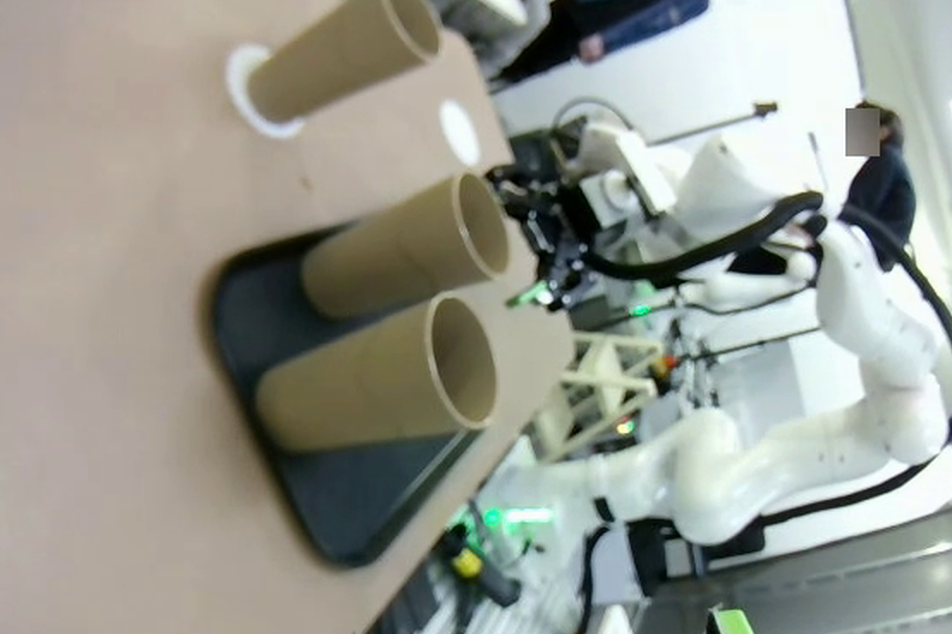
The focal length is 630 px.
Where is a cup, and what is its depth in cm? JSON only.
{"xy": [408, 377], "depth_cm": 35.5}
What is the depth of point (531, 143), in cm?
276.6
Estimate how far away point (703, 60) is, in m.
2.54
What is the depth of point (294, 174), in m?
0.51
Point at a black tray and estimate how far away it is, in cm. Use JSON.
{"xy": [354, 497], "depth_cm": 50.8}
